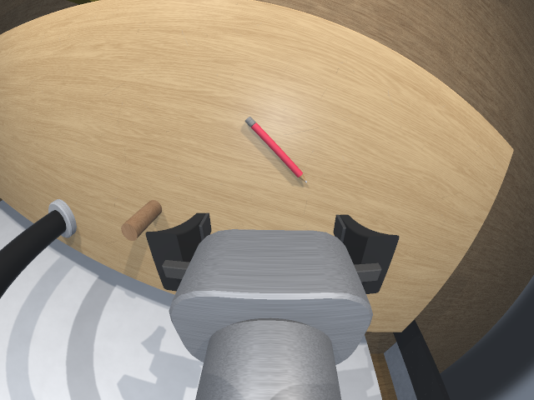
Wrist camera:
[request] What is the separation between the fingertips and the cylinder?
a. 21.9 centimetres b. 13.0 centimetres
[reply] a.
[request] whats the distance gripper tips -> the pen
a. 73.2 centimetres b. 43.5 centimetres c. 15.4 centimetres d. 25.9 centimetres
[reply] c.
[request] From the tips of the fingers, how far is it to the point at (x=123, y=253)?
a. 38.9 centimetres b. 58.2 centimetres
[reply] a.
